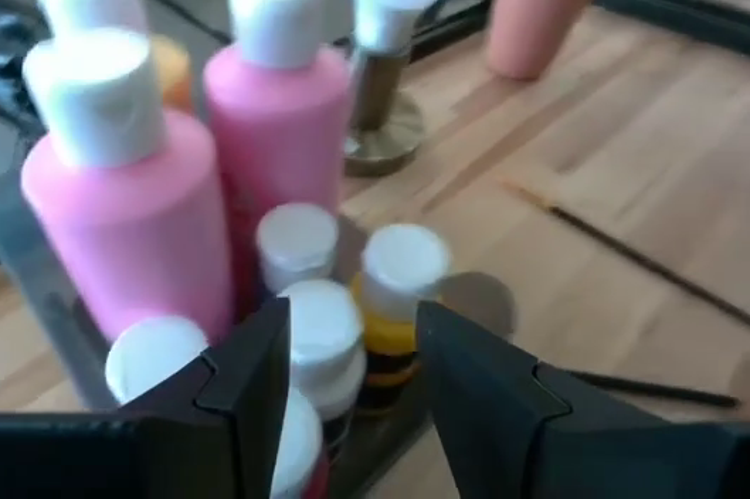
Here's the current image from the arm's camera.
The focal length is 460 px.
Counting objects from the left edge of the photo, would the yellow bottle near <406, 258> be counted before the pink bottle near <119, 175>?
No
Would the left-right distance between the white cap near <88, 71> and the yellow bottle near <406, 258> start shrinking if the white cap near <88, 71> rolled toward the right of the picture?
Yes
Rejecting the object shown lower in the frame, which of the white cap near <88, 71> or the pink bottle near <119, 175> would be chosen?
The white cap
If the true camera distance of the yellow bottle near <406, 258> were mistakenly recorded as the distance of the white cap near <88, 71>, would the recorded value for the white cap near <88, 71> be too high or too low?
Too high
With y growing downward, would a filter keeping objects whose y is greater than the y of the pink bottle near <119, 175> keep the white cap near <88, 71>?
No
